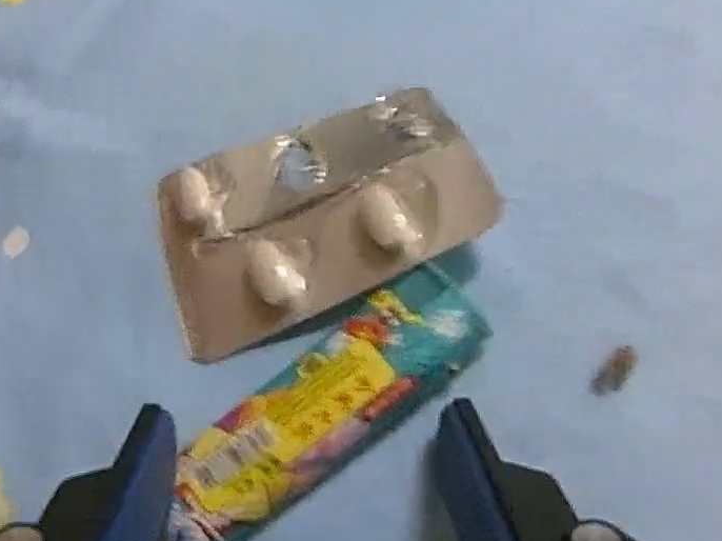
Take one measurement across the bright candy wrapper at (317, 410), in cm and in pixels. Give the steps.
Real size ≈ 2.3 cm
Edge pixels: (284, 368), (354, 459)
Apparent size = √((354 - 284)² + (459 - 368)²) = 115 px
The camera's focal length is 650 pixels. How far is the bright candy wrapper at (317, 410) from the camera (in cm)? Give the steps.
Distance = focal length · real size / apparent size = 650 · 2.3 / 115 = 13.0 cm
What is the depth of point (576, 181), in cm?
14.7
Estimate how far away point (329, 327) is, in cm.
14.2
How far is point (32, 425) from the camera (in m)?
0.145
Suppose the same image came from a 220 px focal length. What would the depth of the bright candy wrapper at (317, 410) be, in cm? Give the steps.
Distance = focal length · real size / apparent size = 220 · 2.3 / 115 = 4.4 cm
